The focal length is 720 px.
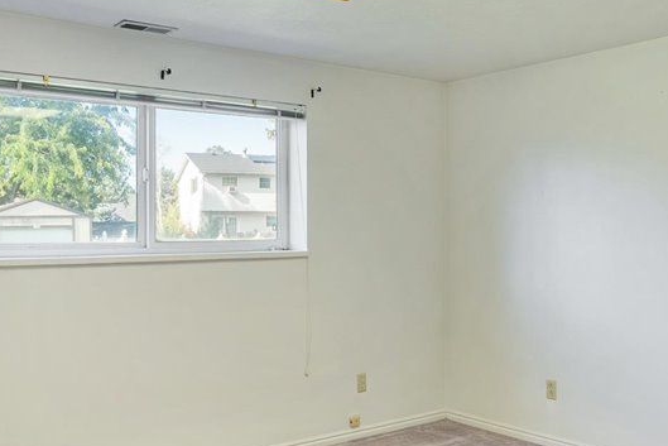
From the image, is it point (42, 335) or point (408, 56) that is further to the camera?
point (408, 56)

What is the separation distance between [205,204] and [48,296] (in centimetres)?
99

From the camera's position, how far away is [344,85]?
438cm

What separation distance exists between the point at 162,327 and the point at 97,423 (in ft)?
1.79

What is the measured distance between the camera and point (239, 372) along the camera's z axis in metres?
3.89

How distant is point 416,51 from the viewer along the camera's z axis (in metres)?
4.01

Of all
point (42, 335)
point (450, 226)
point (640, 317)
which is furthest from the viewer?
point (450, 226)

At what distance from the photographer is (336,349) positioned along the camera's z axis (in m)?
4.33

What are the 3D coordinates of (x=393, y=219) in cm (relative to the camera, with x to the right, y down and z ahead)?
(37, -2, 462)

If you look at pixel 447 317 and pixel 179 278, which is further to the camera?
pixel 447 317

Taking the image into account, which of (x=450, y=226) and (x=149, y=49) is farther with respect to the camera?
(x=450, y=226)

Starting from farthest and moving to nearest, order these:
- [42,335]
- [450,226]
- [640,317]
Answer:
1. [450,226]
2. [640,317]
3. [42,335]

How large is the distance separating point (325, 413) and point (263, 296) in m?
0.84

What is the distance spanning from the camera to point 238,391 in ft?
12.7

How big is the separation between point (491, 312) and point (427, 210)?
0.79m

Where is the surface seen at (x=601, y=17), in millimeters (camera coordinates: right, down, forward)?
(1238, -954, 3388)

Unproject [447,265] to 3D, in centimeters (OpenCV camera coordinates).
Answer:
(76, 29, 490)

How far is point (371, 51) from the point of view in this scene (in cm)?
399

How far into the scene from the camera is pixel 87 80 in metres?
3.39

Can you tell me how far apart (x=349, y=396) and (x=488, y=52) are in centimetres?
218

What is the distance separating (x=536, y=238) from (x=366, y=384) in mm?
1368

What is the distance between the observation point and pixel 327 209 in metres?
4.30

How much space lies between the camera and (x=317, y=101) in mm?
4251
